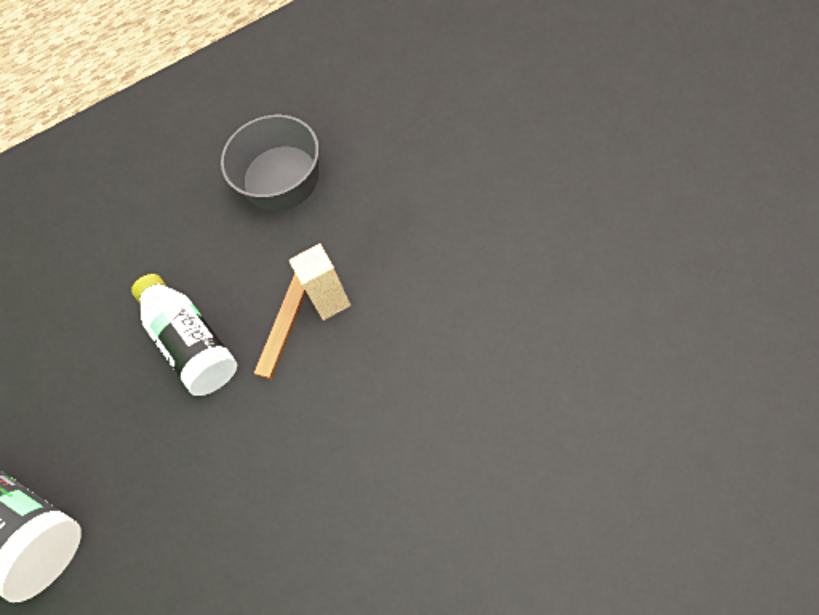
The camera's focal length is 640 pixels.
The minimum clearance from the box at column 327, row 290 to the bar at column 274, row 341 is 7 mm.
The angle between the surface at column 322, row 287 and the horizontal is 90 degrees.
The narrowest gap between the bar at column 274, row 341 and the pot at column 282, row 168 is 68 mm.
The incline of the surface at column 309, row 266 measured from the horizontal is 0 degrees.
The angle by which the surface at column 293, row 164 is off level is 0 degrees.
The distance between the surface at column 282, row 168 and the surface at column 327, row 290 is 188 mm.
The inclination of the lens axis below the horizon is 66 degrees.
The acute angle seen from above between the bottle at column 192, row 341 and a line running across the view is 50 degrees.
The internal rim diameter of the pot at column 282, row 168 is 96 mm.
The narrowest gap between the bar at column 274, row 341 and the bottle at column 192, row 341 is 17 mm.
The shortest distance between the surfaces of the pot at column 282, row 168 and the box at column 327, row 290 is 96 mm.
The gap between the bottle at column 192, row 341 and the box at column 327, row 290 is 86 mm.
